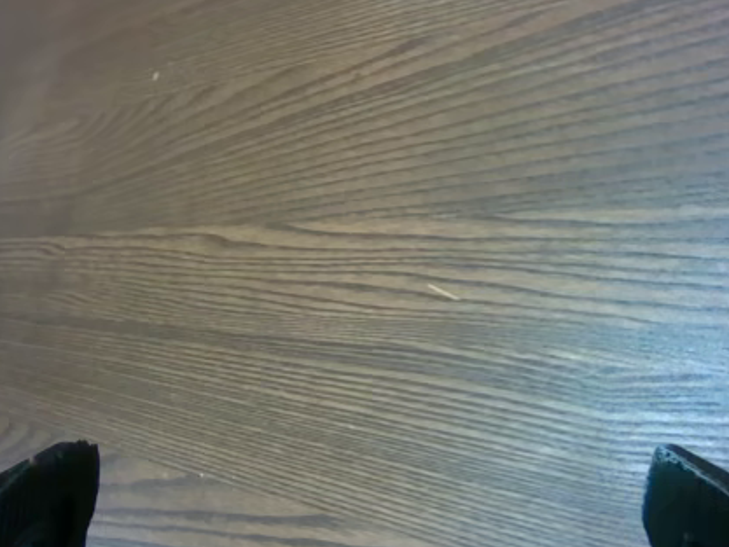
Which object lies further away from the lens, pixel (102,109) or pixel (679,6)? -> Pixel (102,109)
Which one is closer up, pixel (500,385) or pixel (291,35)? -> Pixel (500,385)
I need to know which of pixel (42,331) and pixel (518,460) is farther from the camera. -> Pixel (42,331)
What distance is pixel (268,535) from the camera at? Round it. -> 31 cm
